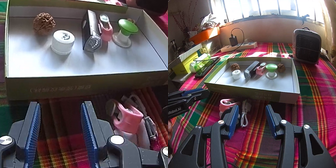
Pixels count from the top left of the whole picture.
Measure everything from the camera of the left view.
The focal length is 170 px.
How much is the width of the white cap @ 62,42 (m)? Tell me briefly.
It measures about 0.027 m.
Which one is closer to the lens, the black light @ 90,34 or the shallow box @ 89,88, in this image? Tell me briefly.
The shallow box, it seems.
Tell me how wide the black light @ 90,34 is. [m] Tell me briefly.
About 0.024 m, judging by the image.
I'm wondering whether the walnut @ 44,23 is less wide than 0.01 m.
no
